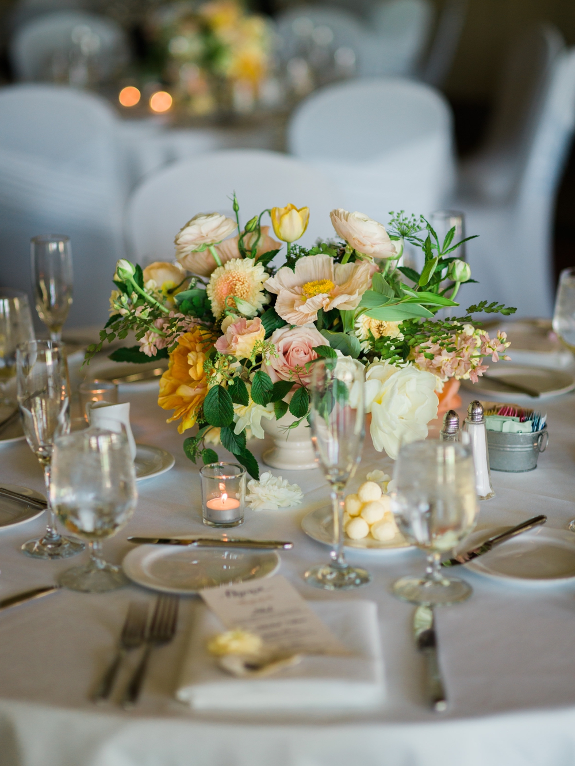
Q1. Depth reading at the white dinner plate at (195, 567)? Measure in feet.
A1. 4.2 ft

Q2. which of the white folded napkin at (297, 678) and the wine glass at (336, 455) does the camera see from farther away
A2. the wine glass

Q3. what depth is the dinner fork at (152, 641) at
Measure in feet.
A3. 3.7 ft

